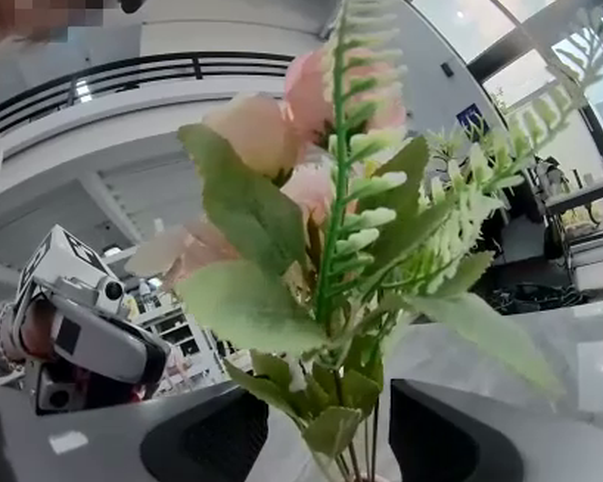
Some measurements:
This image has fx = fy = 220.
Estimate how far from the lens point <134, 183> is. Tell me briefly.
2.26 m, roughly.
Point <431, 363> or point <406, 92>: which one is nearer the camera? Tell me briefly.
It looks like point <431, 363> is nearer.
quick q: point <466, 350> under 0.1 m from the cam?
No
Point <532, 242> nearer to the lens than point <465, 90>?
Yes
How far off is point <134, 238> from whoever took this picture? Tell me briefly.
2.85 m or so.
